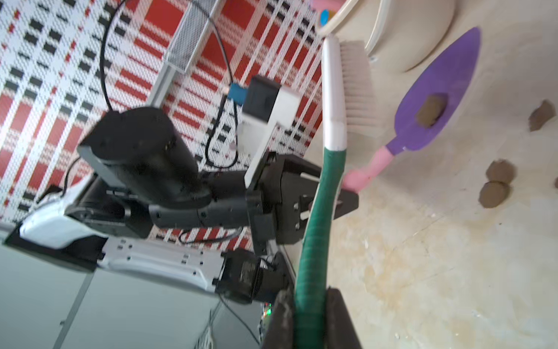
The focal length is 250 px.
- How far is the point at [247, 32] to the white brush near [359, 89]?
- 65.0cm.
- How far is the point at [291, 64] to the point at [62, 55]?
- 54.0cm.
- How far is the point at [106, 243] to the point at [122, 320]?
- 54.5cm.
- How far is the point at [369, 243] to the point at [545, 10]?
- 36.1cm.
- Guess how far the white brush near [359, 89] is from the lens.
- 13.5cm.
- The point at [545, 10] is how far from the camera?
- 26.3cm.
